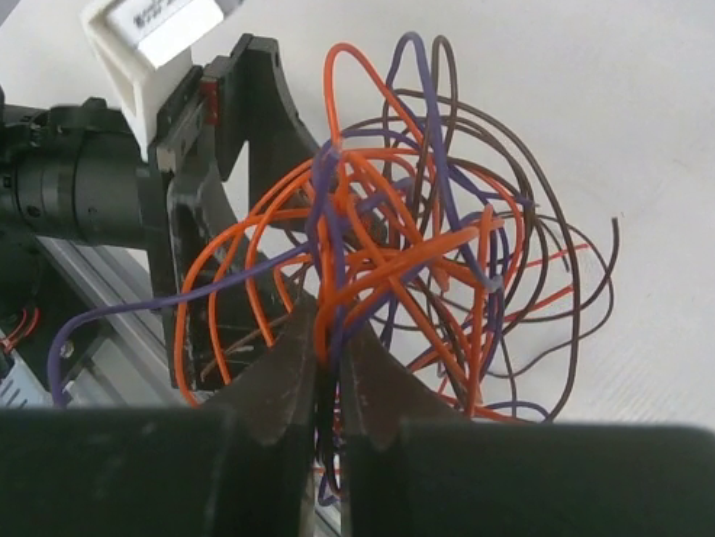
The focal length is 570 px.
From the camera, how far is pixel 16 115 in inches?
9.31

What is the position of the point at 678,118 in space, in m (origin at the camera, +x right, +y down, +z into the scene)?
(0.191, -0.090, 0.341)

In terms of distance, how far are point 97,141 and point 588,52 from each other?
30.4 centimetres

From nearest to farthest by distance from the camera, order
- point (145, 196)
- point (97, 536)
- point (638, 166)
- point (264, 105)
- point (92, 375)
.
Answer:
point (97, 536) → point (145, 196) → point (264, 105) → point (638, 166) → point (92, 375)

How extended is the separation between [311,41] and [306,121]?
6.9 centimetres

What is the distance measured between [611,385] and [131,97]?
0.283 metres

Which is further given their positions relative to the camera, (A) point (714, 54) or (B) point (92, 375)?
(B) point (92, 375)

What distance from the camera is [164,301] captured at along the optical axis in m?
0.215

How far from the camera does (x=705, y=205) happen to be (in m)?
0.326

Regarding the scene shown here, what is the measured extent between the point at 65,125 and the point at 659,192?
0.317 m

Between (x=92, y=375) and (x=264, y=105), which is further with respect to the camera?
(x=92, y=375)

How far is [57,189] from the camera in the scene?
22.7cm

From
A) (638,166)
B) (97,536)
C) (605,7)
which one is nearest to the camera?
(97,536)

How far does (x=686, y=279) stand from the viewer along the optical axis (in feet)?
1.051

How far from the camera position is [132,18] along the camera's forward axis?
170 millimetres

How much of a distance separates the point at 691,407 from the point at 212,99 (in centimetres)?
28.7

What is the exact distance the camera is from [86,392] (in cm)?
42.0

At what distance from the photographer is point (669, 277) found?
0.323m

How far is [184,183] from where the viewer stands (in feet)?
0.677

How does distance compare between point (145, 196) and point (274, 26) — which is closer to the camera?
point (145, 196)

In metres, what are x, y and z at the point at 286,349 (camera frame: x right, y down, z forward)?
(-0.014, 0.015, 0.108)

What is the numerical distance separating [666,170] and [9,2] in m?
0.662

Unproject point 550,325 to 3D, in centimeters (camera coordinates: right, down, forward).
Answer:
(11.2, 3.3, 33.6)
